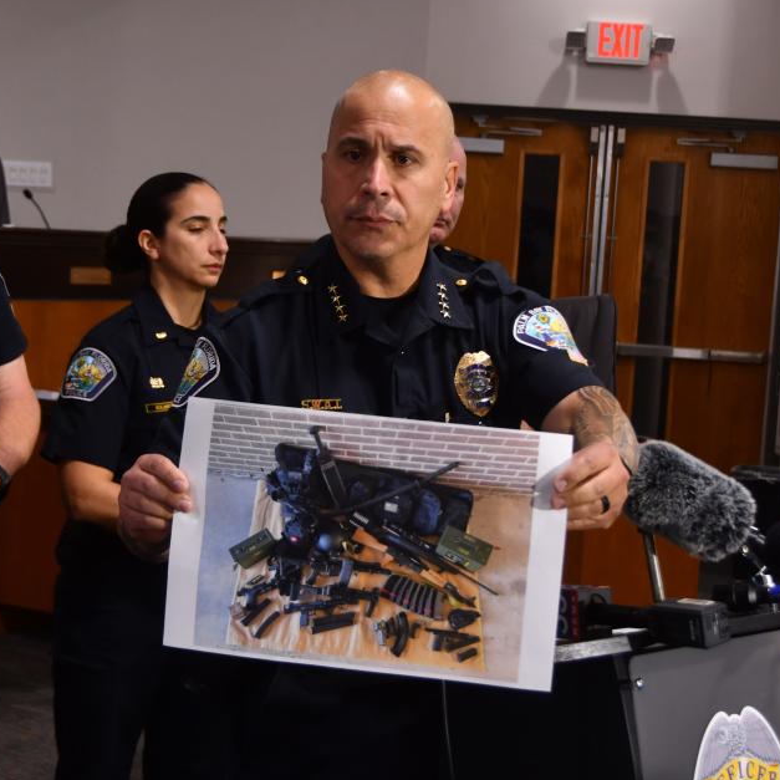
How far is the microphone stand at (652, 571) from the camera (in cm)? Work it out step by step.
Edge pixels: (647, 532), (660, 602)
Real span ≈ 9.7 cm
Span in the image = √((660 - 647)² + (602 - 532)²) = 71 px
Focal length ≈ 1320 px
Distance = focal length × real span / span in the image = 1320 × 9.7 / 71 = 180.3 cm
